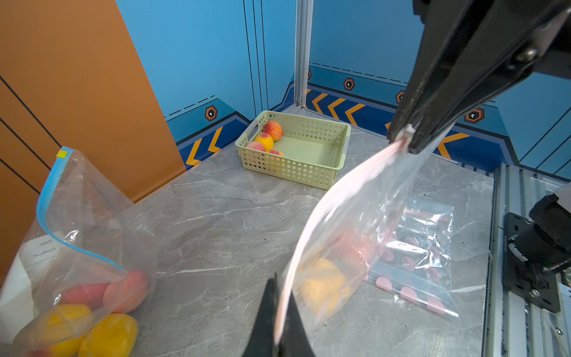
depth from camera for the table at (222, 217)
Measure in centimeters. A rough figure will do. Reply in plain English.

Measured from the camera, the table at (222, 217) is 49 centimeters away.

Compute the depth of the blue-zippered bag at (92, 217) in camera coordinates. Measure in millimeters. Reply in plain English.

The blue-zippered bag at (92, 217) has a depth from the camera of 304 millimeters.

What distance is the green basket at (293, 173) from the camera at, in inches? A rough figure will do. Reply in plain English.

Relative to the camera, the green basket at (293, 173) sits at a depth of 21 inches.

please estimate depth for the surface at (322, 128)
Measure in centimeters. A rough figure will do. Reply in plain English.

The camera is separated from the surface at (322, 128) by 65 centimeters.

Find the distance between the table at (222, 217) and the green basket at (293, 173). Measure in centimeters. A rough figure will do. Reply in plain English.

The 3D distance between the table at (222, 217) and the green basket at (293, 173) comes to 21 centimeters.

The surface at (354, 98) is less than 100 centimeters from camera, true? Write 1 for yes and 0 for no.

1

